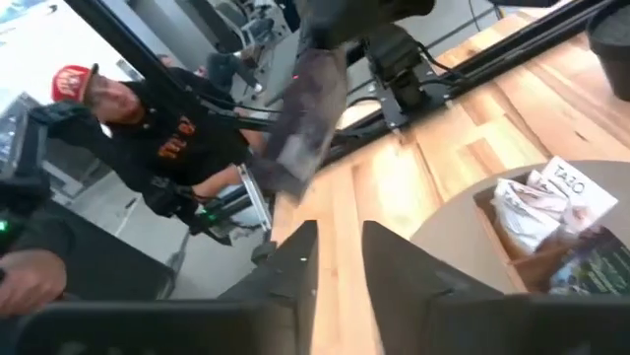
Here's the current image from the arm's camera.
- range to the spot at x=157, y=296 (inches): 94.1
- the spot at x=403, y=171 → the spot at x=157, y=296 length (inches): 95.5
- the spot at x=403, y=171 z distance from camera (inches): 21.9
